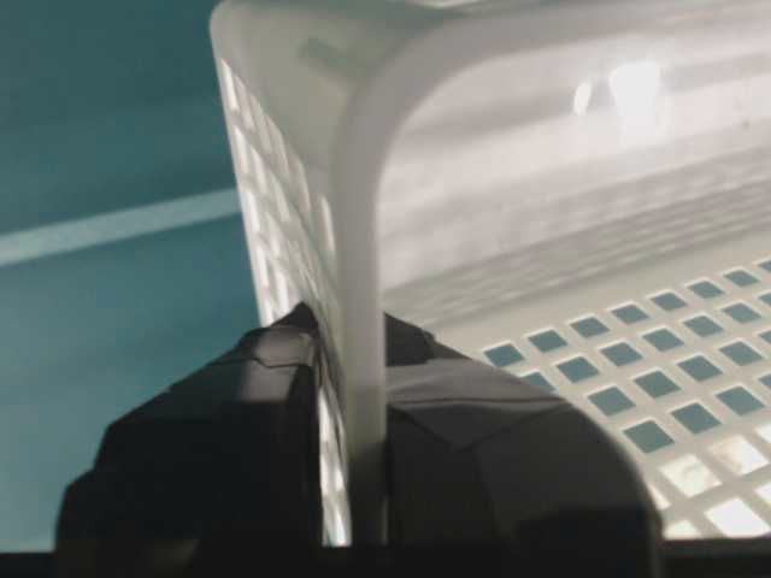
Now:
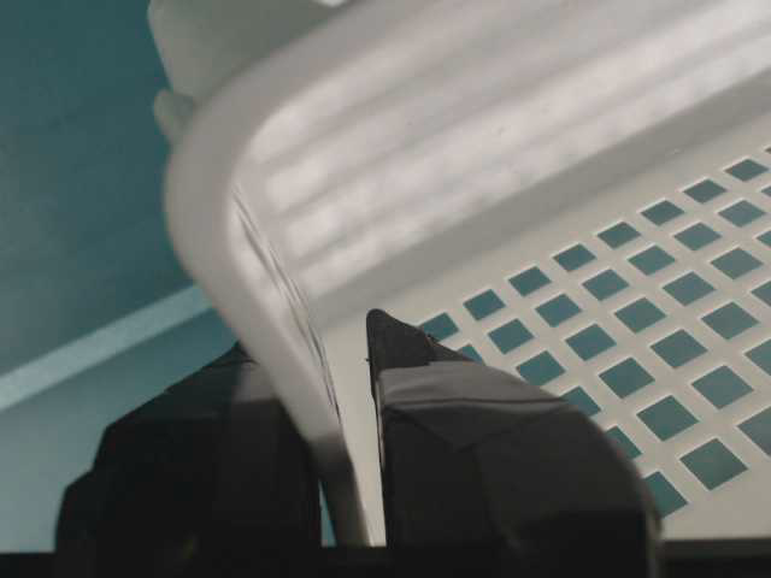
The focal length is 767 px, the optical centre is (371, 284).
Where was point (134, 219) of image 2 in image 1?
[75, 140]
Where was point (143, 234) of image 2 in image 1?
[80, 155]
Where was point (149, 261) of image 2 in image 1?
[79, 182]
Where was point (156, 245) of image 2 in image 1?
[89, 168]
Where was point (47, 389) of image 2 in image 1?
out of view
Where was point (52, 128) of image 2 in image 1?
[22, 37]
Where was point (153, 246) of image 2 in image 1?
[86, 168]
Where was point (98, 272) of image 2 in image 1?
[28, 180]
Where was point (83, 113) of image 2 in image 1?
[54, 32]
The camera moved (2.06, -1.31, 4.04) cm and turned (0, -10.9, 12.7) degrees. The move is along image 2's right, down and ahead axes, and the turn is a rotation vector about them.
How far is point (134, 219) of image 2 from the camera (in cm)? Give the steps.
Same point in image 1: (75, 140)
Lens distortion: small
Corrected for the turn = (75, 140) rotated by (0, 10.9, -12.7) degrees = (209, 197)
Shift in x = 209 - 134 = 75 px
Pixels from centre = 209 - 371 = -162 px
Depth = (focal length * move right - pixels from centre * move ahead) / shift = (767 * 2.06 - (-162) * 4.04) / 75 = (1580.02 - (-654.48)) / 75 = 2234.5 / 75 = 29.8 cm
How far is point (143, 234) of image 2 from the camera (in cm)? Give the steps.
Same point in image 1: (80, 155)
Lens distortion: small
Corrected for the turn = (80, 155) rotated by (0, 10.9, -12.7) degrees = (217, 210)
Shift in x = 217 - 143 = 74 px
Pixels from centre = 217 - 371 = -154 px
Depth = (focal length * move right - pixels from centre * move ahead) / shift = (767 * 2.06 - (-154) * 4.04) / 74 = (1580.02 - (-622.16)) / 74 = 2202.18 / 74 = 29.8 cm
